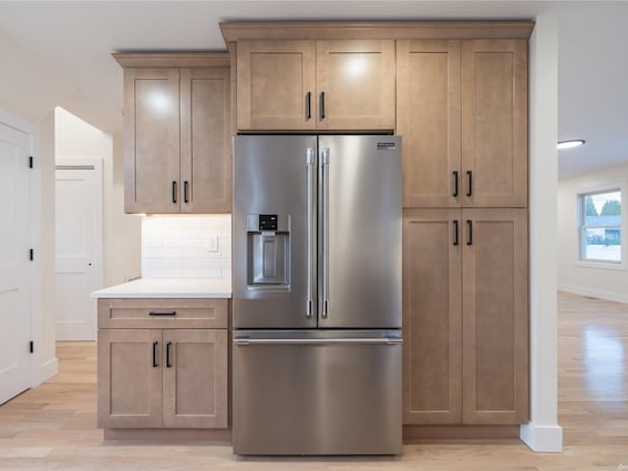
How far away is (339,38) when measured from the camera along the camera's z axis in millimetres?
2384

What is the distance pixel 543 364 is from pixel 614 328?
4.20m

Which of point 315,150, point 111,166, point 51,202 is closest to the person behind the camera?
point 315,150

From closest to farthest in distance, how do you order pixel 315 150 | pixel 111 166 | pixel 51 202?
pixel 315 150 → pixel 51 202 → pixel 111 166

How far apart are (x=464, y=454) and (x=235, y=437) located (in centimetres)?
132

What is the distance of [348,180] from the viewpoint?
2234 mm

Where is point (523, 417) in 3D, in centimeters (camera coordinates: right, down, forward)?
(125, 108, 242)

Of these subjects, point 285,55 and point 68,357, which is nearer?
point 285,55

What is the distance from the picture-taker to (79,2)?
2.14 metres

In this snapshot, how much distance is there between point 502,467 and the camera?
221cm

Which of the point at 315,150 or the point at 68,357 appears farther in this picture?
the point at 68,357

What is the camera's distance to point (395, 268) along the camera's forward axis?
7.35ft

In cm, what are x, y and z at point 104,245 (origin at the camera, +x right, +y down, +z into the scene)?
(-243, 12, 457)

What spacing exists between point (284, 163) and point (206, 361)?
1255 millimetres

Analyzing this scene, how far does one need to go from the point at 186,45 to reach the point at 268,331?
1920mm

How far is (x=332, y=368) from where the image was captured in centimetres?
223

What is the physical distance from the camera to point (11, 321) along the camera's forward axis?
9.89 ft

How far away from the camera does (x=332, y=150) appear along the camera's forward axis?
7.30 feet

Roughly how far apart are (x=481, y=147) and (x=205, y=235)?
2.05 meters

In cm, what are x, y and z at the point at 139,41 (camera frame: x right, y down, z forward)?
(-112, -124, 254)

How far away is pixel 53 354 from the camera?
3544 millimetres

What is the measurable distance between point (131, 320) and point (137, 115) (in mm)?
1373

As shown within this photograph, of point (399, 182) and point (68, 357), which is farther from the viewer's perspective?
point (68, 357)
